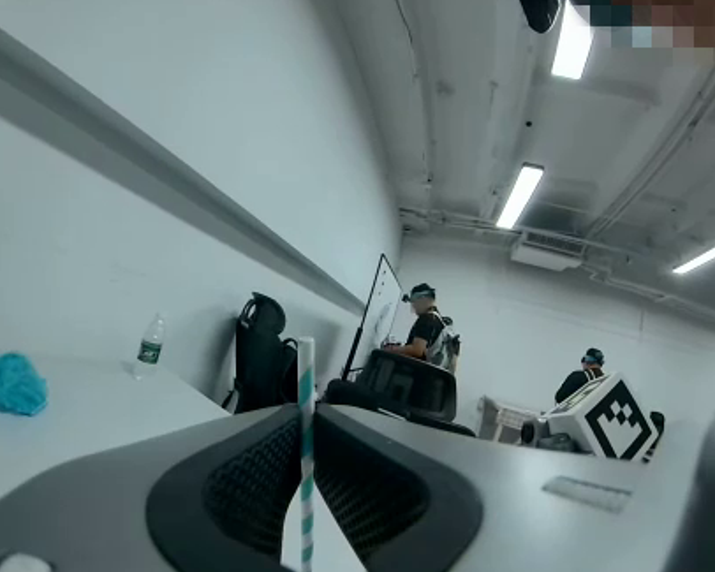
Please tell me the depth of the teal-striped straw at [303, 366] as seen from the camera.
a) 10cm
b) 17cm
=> a
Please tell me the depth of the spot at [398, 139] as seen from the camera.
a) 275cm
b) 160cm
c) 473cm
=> a
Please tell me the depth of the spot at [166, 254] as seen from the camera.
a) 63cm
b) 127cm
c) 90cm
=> c
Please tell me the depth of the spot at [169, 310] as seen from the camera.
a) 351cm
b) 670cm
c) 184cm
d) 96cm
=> d
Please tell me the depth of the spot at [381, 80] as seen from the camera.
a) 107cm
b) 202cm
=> b
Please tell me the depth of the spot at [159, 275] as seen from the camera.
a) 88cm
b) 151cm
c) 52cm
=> a
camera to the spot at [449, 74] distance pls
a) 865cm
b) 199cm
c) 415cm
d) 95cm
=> b
